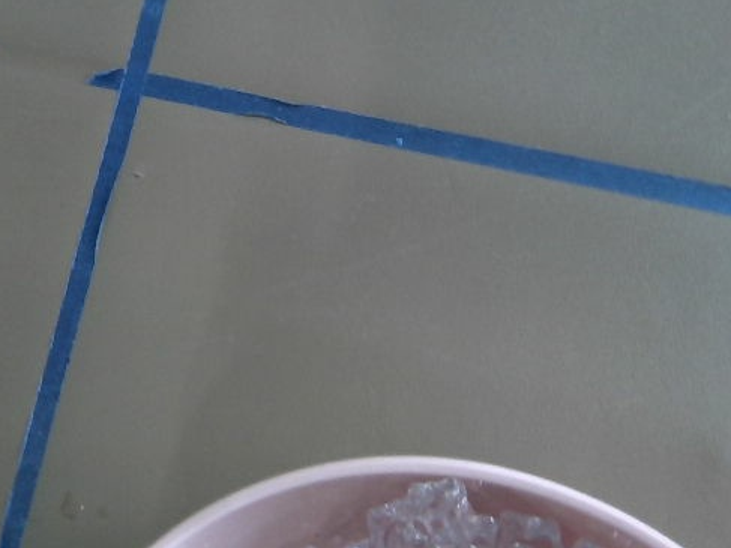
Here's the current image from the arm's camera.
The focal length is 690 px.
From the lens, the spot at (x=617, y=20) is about 260 millimetres away.
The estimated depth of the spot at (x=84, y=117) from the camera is 282 millimetres.
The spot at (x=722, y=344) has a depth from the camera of 250 millimetres.
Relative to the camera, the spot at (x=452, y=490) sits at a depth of 186 millimetres.
